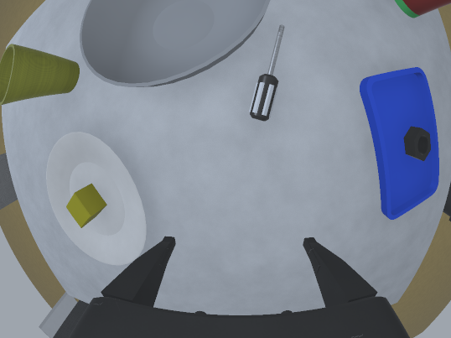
the bowl located at (165, 33) left/right of gripper = left
the cup located at (53, 85) side-to-side offset from the jaws = left by 22 cm
remaining stroke from the fingertips to the nut located at (412, 143) = 5 cm
jaw tip to the tray located at (396, 123) distance = 23 cm
the plate located at (114, 186) position wrt fingertips = left by 16 cm, then up by 2 cm, then forward by 8 cm
measured fingertip distance to the screwdriver located at (266, 86) = 14 cm
fingertip offset to the cube located at (85, 205) = left by 19 cm, then up by 0 cm, then forward by 5 cm
